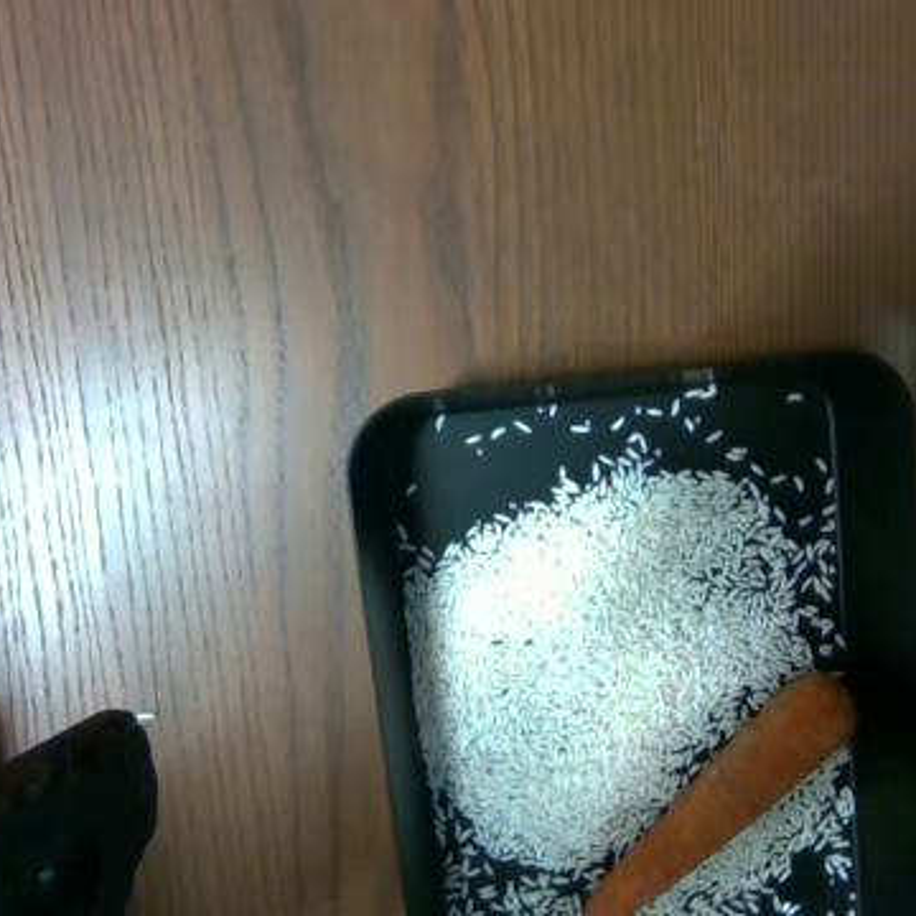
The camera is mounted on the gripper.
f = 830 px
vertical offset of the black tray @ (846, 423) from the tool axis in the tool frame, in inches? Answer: 2.0 inches down
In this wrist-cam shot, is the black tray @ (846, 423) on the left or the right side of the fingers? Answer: right
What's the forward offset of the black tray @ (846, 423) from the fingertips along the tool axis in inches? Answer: approximately 8.3 inches
